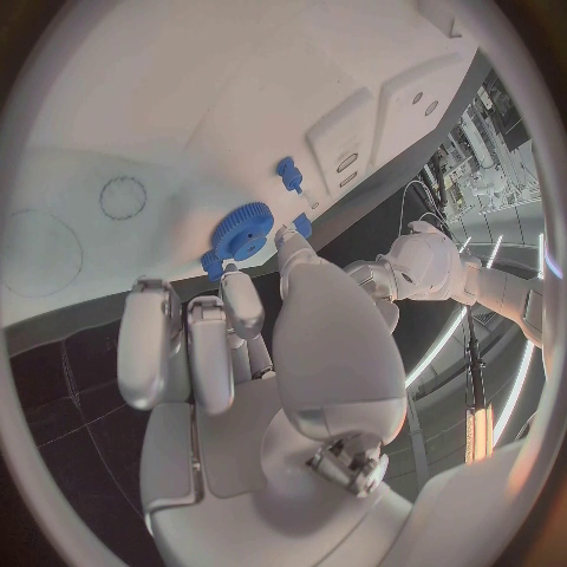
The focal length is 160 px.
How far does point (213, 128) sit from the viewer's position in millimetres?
54

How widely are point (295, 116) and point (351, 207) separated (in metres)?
0.303

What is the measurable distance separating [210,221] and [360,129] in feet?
0.441

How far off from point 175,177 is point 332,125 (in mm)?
99

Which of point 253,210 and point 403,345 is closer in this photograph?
point 253,210

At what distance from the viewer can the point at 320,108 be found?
72 millimetres

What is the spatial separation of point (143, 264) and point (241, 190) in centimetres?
8.9

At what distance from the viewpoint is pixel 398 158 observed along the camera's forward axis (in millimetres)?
192

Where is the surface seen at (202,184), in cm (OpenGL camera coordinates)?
(-4.4, 4.6, -8.0)

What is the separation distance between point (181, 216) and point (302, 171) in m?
0.101

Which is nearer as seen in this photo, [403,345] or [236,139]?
[236,139]

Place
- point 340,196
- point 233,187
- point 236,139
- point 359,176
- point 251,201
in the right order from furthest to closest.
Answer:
point 340,196
point 359,176
point 251,201
point 233,187
point 236,139

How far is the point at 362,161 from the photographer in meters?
0.139

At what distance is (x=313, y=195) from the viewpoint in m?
0.159

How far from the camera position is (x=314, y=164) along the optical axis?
0.123 m

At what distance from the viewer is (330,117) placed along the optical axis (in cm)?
7.9

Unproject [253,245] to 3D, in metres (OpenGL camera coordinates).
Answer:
(-0.023, 0.028, -0.144)

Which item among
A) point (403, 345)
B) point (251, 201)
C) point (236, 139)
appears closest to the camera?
point (236, 139)

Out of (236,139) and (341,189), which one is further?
(341,189)

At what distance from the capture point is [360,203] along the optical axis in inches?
13.46

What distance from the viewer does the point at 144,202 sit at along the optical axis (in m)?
0.061

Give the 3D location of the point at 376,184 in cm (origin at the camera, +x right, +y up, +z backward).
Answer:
(19.9, 15.9, -26.5)

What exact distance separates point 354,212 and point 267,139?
383 mm
